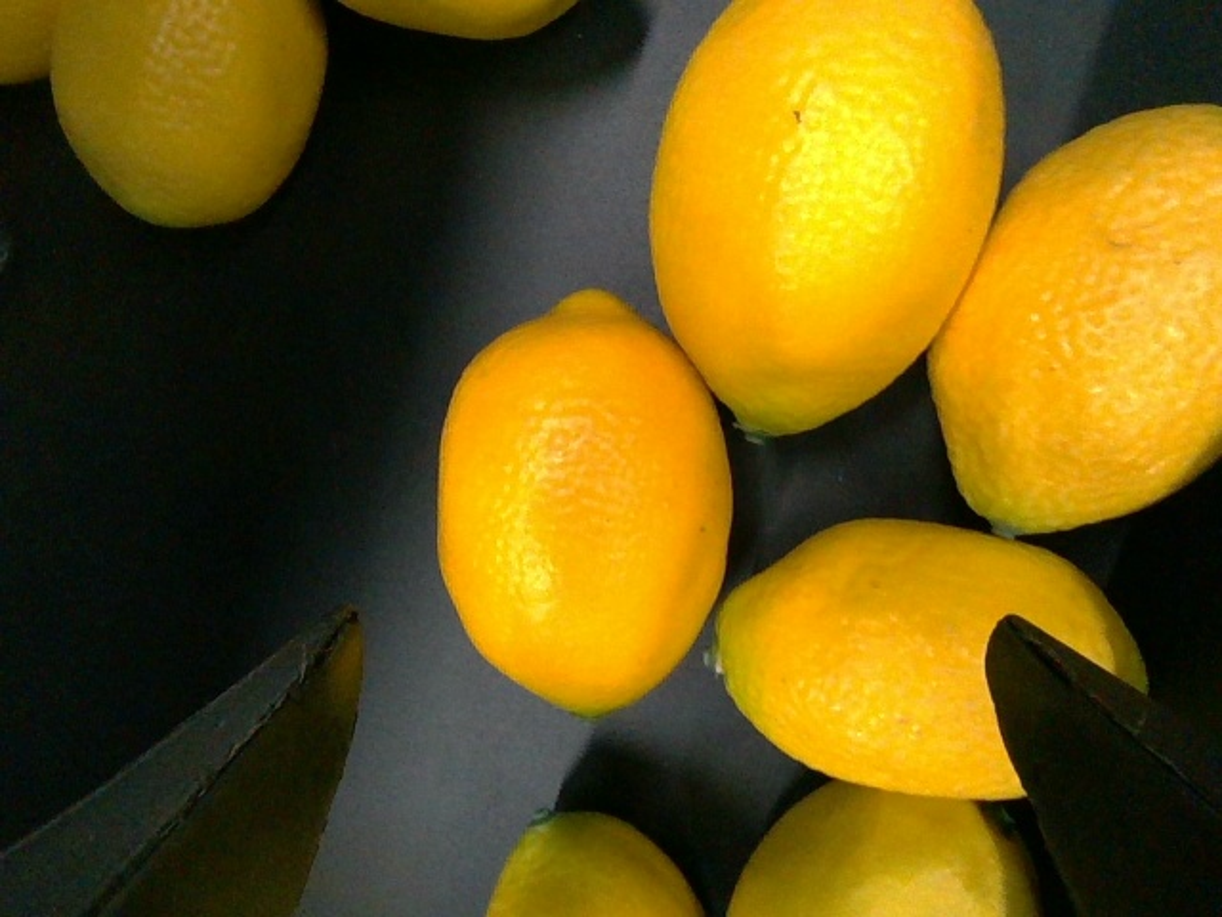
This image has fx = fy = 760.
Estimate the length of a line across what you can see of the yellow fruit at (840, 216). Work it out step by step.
Real size ≈ 5.8 cm
Edges: (652, 216), (990, 216)
Apparent size = 990 - 652 = 338 px
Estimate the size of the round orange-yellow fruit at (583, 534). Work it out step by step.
Real size ≈ 8.5 cm
Edges: (580, 713), (589, 291)
Apparent size = sqrt((589 - 580)^2 + (713 - 291)^2) = 422 px
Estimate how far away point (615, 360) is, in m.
0.14
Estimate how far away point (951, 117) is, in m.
0.12
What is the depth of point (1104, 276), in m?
0.12
